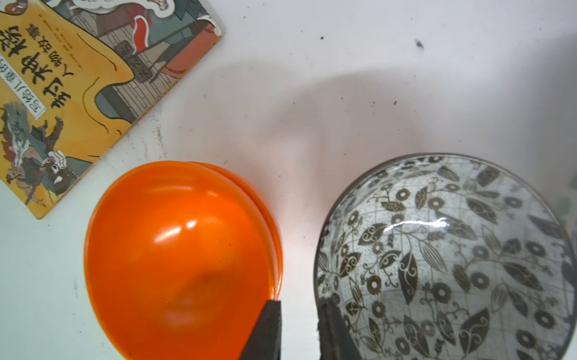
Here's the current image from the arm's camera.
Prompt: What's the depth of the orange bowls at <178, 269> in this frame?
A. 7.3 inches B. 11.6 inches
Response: A. 7.3 inches

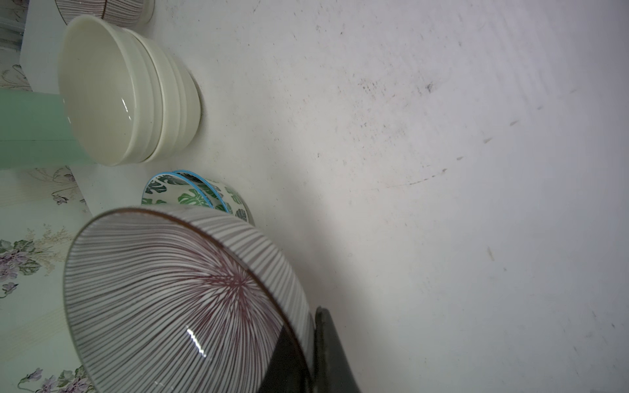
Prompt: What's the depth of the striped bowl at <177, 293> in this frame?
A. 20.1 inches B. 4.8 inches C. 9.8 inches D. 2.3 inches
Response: B. 4.8 inches

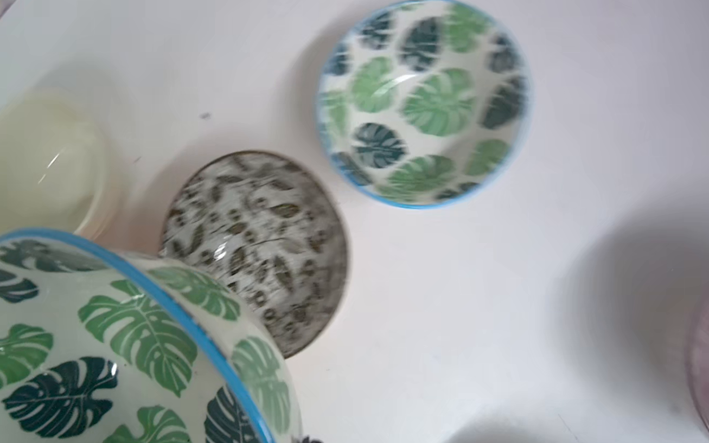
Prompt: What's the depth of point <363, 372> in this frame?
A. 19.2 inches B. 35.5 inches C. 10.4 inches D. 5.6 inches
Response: C. 10.4 inches

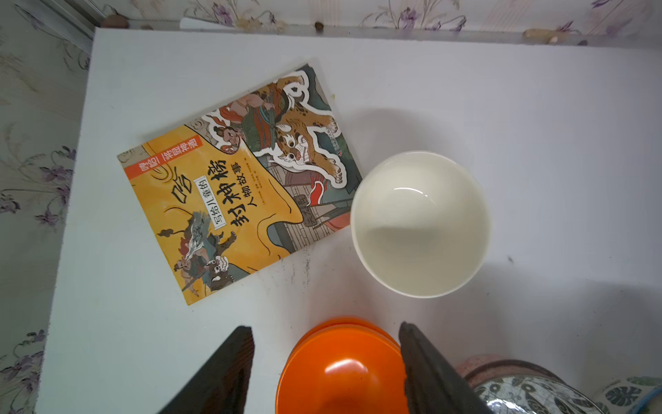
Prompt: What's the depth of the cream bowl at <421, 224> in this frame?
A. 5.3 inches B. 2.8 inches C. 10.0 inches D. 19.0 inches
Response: C. 10.0 inches

